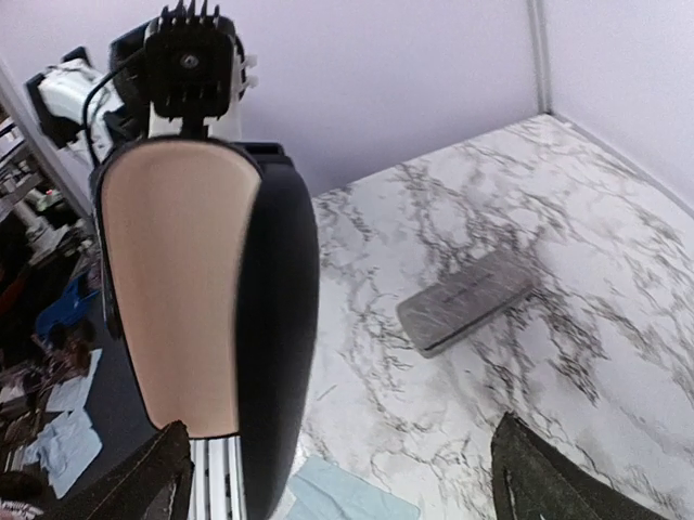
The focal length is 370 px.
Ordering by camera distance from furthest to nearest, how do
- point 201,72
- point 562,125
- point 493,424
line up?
point 562,125, point 493,424, point 201,72

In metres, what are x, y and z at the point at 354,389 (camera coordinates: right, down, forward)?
(0.018, 0.148, 0.404)

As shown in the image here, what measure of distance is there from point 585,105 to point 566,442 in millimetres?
639

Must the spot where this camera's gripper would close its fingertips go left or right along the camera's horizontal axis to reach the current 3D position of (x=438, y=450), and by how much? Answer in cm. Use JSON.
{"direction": "right", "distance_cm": 9.7}

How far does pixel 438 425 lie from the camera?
13.49 inches

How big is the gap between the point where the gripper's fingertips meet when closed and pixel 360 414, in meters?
0.310

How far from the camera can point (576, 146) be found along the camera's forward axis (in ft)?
1.897

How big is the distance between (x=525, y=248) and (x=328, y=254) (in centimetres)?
29.6

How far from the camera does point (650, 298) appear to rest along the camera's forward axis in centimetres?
33.9

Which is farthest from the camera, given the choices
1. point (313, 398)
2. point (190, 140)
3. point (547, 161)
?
point (547, 161)

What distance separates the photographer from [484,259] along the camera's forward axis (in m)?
0.430

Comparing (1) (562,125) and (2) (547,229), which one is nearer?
(2) (547,229)

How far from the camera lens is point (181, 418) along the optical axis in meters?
0.142

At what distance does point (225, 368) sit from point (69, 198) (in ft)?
2.444

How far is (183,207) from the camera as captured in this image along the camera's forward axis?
113 millimetres

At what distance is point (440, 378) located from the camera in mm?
379

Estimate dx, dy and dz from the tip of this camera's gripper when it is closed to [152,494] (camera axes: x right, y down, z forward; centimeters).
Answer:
(-4.6, 0.5, -2.4)

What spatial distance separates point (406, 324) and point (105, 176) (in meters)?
0.349

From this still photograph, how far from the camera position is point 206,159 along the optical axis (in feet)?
0.358

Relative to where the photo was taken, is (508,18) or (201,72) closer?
(201,72)

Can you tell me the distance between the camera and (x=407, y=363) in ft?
1.336

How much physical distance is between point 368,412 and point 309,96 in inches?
21.38

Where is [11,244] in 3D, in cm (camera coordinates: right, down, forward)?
(-288.9, -11.8, 243.4)

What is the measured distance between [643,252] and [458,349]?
0.957 ft

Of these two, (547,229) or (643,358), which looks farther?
(547,229)

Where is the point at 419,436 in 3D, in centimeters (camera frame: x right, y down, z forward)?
(8.1, 17.9, 34.1)

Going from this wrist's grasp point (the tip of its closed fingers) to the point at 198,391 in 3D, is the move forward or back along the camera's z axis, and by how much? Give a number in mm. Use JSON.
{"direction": "forward", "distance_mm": 44}
